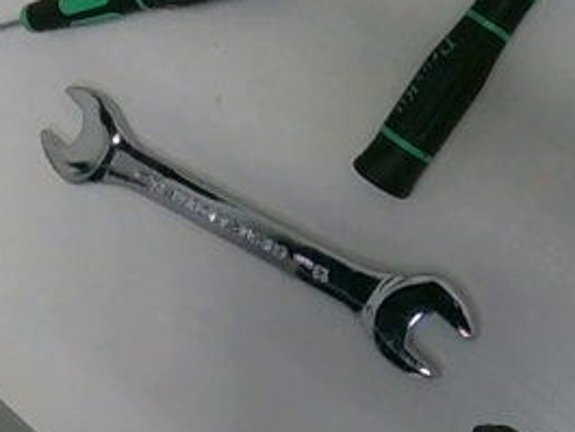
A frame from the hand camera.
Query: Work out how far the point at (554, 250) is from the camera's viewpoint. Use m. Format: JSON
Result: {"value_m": 0.23}
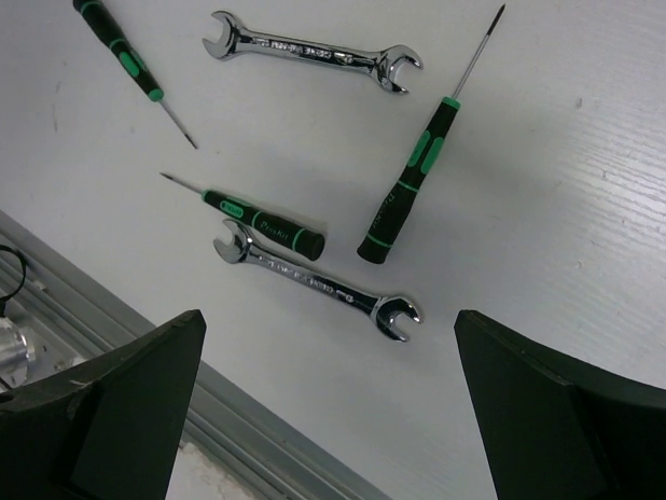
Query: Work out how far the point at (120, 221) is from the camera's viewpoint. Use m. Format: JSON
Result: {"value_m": 0.35}
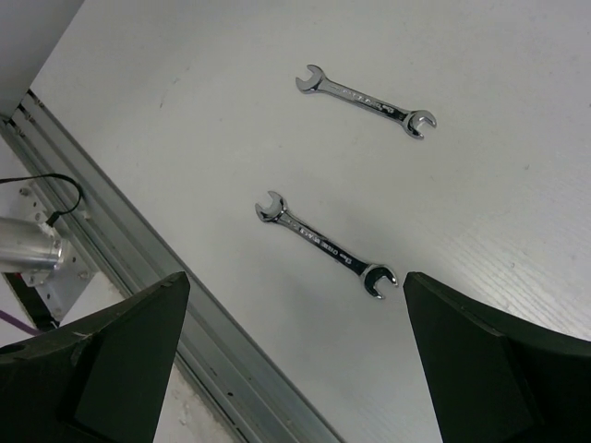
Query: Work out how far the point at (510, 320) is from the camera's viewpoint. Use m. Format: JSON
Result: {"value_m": 0.09}
